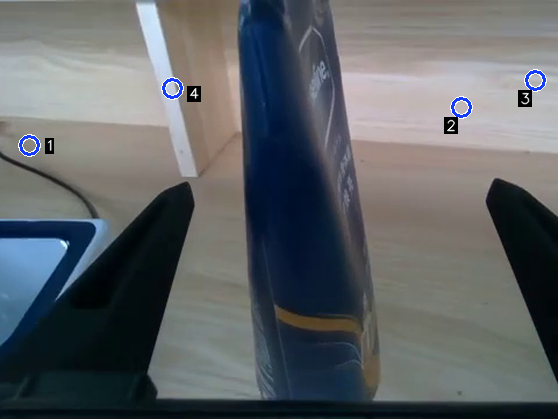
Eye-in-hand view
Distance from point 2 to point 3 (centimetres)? 6.9
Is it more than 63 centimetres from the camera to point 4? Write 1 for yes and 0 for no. 0
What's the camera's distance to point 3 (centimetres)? 33.5
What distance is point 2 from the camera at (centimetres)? 36.9
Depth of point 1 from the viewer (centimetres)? 48.8
